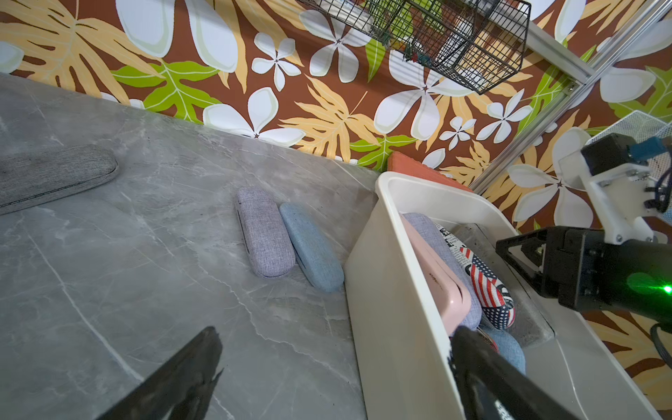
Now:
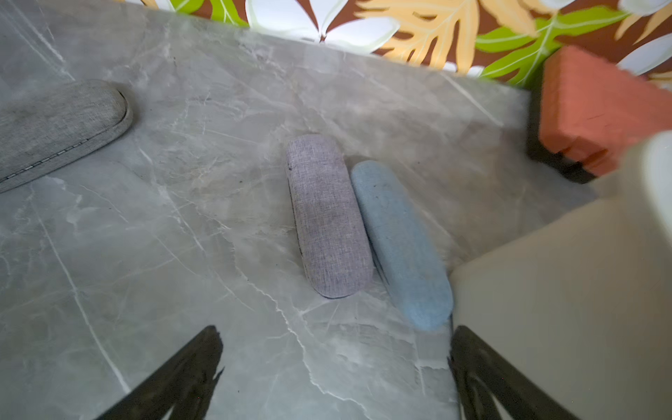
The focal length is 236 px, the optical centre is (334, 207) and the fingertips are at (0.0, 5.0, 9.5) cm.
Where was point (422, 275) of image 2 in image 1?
[324, 259]
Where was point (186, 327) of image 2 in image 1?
[160, 305]
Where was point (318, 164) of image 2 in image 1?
[258, 201]
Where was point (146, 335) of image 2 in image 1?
[127, 312]
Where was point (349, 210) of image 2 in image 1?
[279, 225]
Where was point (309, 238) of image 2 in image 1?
[254, 240]
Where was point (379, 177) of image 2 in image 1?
[296, 210]
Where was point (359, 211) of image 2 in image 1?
[285, 227]
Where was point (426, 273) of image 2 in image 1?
[326, 258]
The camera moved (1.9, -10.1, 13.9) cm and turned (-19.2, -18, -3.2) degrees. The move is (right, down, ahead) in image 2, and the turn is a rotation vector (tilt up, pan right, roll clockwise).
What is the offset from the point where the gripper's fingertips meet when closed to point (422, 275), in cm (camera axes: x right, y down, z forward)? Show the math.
Match in image 1: (324, 259)
Lens distortion: small
Without the rotation = (324, 259) rotated by (19.2, 18, 3.2) degrees = (399, 180)
Parallax in y = 180 - 275 = -95 px
Pixels from centre = 180 - 207 = -27 px
Depth = (focal length * move down - pixels from centre * move ahead) / parallax = (236 * (-10.1) - (-27) * 13.9) / (-95) = (-2383.6 - (-375.3)) / (-95) = -2008.3 / (-95) = 21.1 cm
Right of the camera ≈ 7.9 cm
Down from the camera ≈ 5.7 cm
Offset = (right, down, depth) - fingertips = (7.9, 5.7, 21.1) - (0.0, 5.0, 9.5) = (7.9, 0.7, 11.6) cm
Between the fingers? no
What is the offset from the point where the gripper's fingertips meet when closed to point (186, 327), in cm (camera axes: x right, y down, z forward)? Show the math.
Match in image 1: (160, 305)
Lens distortion: small
Without the rotation = (160, 305) rotated by (19.2, 18, 3.2) degrees = (261, 207)
Parallax in y = 207 - 327 = -120 px
Pixels from centre = 207 - 207 = 0 px
Depth = (focal length * move down - pixels from centre * move ahead) / parallax = (236 * (-10.1) - 0 * 13.9) / (-120) = (-2383.6 - 0) / (-120) = -2383.6 / (-120) = 19.9 cm
Right of the camera ≈ -12.6 cm
Down from the camera ≈ 9.5 cm
Offset = (right, down, depth) - fingertips = (-12.6, 9.5, 19.9) - (0.0, 5.0, 9.5) = (-12.6, 4.5, 10.4) cm
Between the fingers? no
